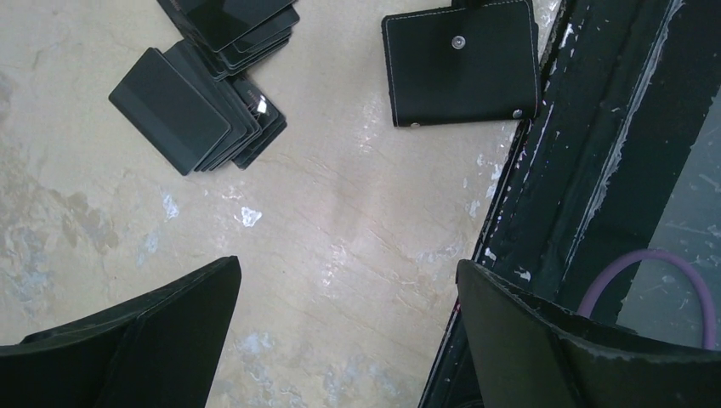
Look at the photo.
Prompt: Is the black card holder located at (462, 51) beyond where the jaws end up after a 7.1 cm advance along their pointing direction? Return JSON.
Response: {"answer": true}

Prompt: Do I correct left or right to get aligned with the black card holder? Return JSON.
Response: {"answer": "right"}

